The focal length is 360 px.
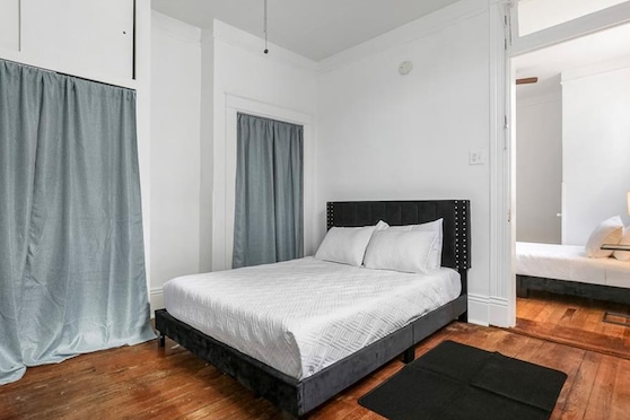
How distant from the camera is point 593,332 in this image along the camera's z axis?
2.91 m

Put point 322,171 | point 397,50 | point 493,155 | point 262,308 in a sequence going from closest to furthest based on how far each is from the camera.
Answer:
point 262,308
point 493,155
point 397,50
point 322,171

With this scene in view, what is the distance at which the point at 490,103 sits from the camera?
10.1 feet

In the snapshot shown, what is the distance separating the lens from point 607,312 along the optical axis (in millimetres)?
3422

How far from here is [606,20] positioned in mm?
2562

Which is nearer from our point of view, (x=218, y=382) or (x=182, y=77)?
(x=218, y=382)

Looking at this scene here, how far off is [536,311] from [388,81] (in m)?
2.70

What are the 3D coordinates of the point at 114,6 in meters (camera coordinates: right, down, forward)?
(-1.52, -1.54, 2.64)

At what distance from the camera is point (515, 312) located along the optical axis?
10.5ft

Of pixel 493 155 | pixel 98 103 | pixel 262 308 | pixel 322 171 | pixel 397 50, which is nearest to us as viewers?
pixel 262 308

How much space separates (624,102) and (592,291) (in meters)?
2.72

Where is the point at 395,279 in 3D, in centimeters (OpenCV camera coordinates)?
(59, 51, 264)

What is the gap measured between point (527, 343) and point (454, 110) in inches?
79.8

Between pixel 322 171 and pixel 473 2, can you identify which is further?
pixel 322 171

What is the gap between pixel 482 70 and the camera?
3.13m

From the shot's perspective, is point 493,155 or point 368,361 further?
point 493,155

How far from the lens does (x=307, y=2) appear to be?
126 inches

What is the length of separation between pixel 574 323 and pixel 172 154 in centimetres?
395

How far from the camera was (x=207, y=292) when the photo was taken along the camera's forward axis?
87.6 inches

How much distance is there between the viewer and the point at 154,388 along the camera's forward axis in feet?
6.63

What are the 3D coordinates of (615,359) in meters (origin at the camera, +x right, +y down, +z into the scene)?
(1.98, 0.98, 2.42)

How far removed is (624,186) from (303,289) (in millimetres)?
4660

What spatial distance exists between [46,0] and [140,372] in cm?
253
